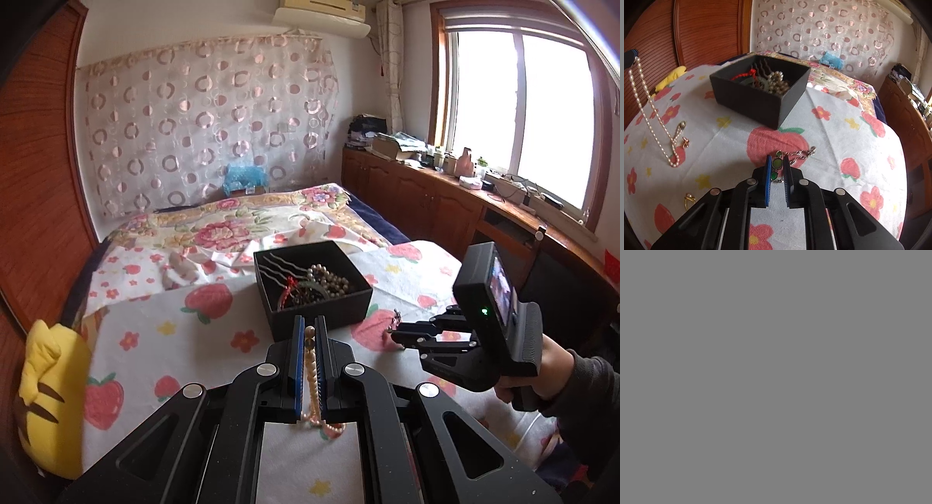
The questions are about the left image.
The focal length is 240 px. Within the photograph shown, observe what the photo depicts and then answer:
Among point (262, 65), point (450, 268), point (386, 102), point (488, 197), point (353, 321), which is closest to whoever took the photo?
point (353, 321)

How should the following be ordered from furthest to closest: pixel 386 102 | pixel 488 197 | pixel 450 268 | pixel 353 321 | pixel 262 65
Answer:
pixel 386 102, pixel 262 65, pixel 488 197, pixel 450 268, pixel 353 321

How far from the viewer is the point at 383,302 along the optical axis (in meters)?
0.347

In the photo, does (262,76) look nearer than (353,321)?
No

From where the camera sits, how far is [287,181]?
2136mm

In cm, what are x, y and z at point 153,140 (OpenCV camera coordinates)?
(-126.8, -100.7, 144.8)

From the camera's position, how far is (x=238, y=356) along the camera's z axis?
0.263 m

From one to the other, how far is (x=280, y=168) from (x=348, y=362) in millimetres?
2188

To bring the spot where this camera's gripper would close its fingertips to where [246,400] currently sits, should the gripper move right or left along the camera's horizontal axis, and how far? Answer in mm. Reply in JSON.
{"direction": "left", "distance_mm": 19}

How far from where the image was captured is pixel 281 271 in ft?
1.133

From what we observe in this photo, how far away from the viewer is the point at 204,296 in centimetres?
34.5

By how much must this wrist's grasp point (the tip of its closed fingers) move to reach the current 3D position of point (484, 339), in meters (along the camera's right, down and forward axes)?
(0.142, 0.027, 0.018)

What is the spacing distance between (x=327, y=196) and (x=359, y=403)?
1458mm

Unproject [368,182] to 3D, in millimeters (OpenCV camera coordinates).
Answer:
(518, -721, 1983)

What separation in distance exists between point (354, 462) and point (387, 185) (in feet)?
6.220

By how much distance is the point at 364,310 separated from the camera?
0.304 m

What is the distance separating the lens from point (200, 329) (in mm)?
290

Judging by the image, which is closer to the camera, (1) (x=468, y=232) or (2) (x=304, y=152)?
(1) (x=468, y=232)

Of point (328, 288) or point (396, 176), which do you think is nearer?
point (328, 288)

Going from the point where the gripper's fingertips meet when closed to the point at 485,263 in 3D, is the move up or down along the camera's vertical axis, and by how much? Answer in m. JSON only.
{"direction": "up", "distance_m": 0.035}

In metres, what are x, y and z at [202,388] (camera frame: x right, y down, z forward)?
(-0.036, 0.041, 0.065)

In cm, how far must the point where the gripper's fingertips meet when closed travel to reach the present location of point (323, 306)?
14.1

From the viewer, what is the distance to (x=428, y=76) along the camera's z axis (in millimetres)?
1380

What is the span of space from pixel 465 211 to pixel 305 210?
0.966 m

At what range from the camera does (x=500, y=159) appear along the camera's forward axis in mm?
1240

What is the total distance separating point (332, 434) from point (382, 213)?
6.262ft

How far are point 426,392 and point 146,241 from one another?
1.225m
